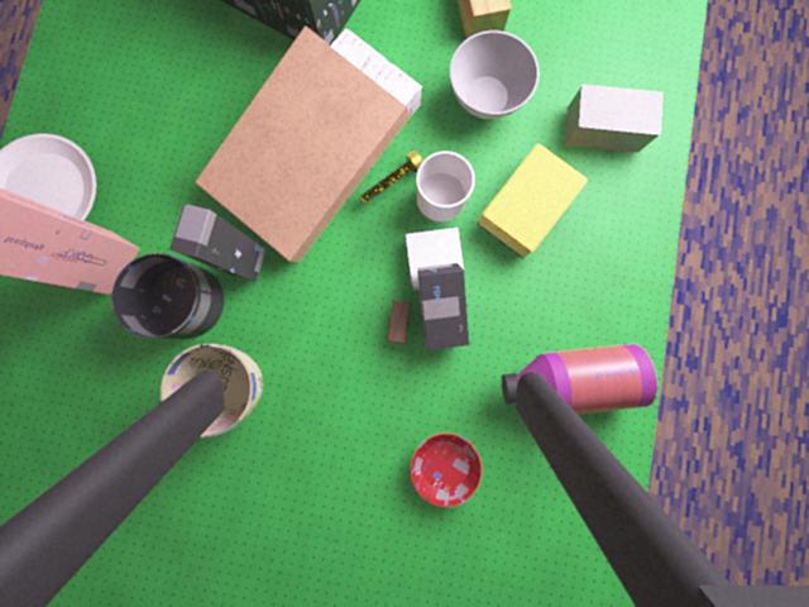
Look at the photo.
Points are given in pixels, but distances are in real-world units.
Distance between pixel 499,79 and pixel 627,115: 15 centimeters
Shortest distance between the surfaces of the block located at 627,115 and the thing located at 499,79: 5 centimeters
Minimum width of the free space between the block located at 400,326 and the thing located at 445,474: 10 centimeters
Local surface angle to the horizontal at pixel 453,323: 25 degrees
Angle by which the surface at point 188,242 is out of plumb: 90 degrees
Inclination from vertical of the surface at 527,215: 90 degrees
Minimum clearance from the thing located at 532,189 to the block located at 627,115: 4 centimeters
